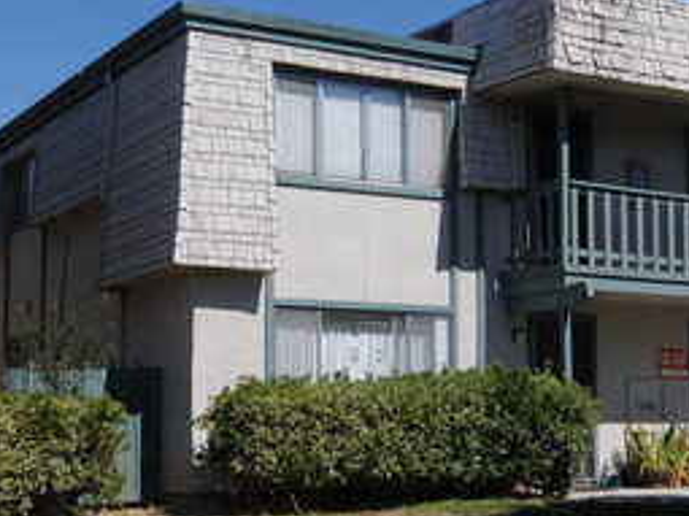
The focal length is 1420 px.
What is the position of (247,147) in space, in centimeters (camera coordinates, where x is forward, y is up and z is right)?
(1743, 133, -117)

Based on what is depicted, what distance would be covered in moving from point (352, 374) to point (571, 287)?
3.03 m

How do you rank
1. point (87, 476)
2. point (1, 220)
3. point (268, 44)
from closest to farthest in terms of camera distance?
point (87, 476), point (268, 44), point (1, 220)

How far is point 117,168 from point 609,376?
24.4 ft

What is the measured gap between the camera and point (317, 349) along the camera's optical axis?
1805 cm

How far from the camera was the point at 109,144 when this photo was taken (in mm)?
19577

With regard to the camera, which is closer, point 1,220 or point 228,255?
point 228,255

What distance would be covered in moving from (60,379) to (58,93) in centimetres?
652

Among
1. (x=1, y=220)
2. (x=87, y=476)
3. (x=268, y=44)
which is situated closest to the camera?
(x=87, y=476)

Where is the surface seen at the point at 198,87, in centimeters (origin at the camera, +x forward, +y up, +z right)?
(1723, 202, -173)

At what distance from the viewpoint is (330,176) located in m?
18.3

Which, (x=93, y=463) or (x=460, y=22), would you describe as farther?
(x=460, y=22)

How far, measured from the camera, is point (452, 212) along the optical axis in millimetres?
19069

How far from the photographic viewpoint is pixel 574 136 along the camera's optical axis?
2022cm

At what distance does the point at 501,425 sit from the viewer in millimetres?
16219

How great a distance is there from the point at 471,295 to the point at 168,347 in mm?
4115

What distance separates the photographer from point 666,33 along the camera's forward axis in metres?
19.1

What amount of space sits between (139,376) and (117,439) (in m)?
2.37

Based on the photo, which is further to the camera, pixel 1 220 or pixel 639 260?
pixel 1 220

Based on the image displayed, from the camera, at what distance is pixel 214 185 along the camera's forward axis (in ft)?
56.1

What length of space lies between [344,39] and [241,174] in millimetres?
2341

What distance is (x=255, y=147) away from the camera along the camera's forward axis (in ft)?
57.4

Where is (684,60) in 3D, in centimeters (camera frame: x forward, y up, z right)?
(1927, 267, 461)
